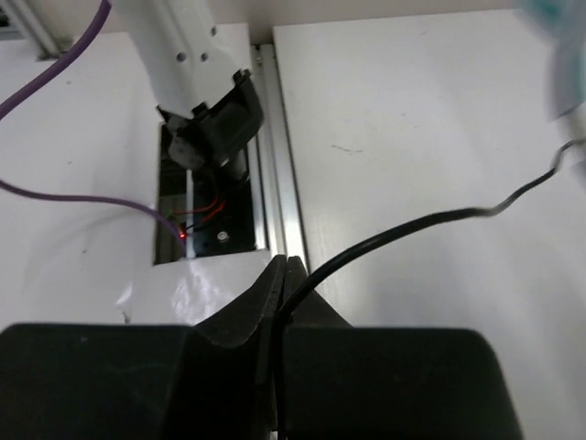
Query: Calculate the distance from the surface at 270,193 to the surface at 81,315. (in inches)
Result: about 9.4 in
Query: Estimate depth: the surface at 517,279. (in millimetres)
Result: about 387 mm
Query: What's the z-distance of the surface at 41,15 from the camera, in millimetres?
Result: about 504 mm
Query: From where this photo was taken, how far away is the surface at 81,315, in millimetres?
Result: about 364 mm
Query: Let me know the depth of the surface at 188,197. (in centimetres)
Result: about 42.6 cm
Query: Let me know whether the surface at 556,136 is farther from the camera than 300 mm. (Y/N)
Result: Y
